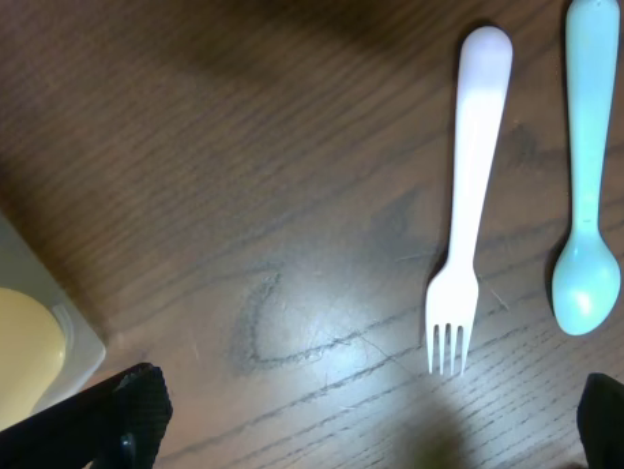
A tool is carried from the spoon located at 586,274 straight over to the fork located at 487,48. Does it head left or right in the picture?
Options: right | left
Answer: left
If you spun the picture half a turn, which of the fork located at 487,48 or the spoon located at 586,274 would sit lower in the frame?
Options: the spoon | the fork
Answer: the fork
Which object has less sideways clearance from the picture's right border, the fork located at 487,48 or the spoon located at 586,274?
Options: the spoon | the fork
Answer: the spoon
